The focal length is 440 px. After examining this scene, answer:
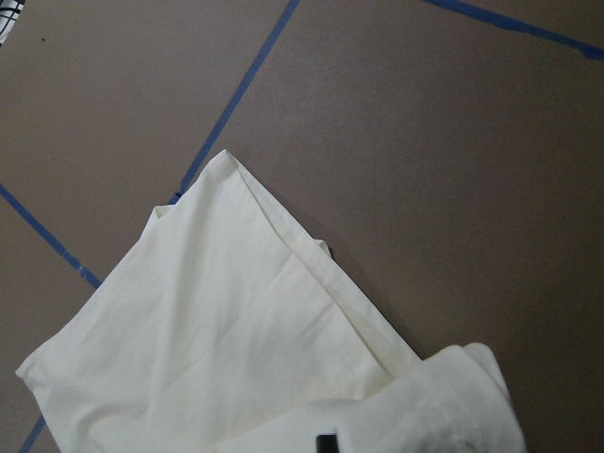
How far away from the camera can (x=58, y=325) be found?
0.47 metres

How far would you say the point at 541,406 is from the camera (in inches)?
11.27

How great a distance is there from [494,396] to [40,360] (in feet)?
1.48

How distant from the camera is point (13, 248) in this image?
516mm

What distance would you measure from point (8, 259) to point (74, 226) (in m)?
0.11

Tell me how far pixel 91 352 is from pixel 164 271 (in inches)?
4.61

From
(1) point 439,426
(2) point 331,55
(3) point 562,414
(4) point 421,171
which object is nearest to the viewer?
(1) point 439,426

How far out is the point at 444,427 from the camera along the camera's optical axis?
213 millimetres

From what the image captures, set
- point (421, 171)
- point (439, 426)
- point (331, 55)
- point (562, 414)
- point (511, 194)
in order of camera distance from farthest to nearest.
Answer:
point (331, 55) > point (421, 171) > point (511, 194) > point (562, 414) > point (439, 426)

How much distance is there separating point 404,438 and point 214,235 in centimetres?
24.9

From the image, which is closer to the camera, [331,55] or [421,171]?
[421,171]

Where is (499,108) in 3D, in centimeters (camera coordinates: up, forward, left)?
(8.9, 33.2, -14.9)

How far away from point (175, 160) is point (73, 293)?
180mm

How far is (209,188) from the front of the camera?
16.23 inches

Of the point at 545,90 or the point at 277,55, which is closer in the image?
the point at 545,90

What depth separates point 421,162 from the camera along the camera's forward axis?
0.35 m

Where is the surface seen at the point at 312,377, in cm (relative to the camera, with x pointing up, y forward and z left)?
(-12.1, 34.5, -0.8)

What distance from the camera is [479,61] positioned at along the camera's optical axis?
1.128 feet

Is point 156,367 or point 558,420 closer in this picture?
point 558,420

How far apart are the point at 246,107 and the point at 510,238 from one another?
0.26 meters

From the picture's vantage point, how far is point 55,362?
0.45 metres

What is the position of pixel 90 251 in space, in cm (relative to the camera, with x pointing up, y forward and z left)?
(-2.8, 46.8, 22.8)

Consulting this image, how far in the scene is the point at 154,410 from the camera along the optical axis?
390mm
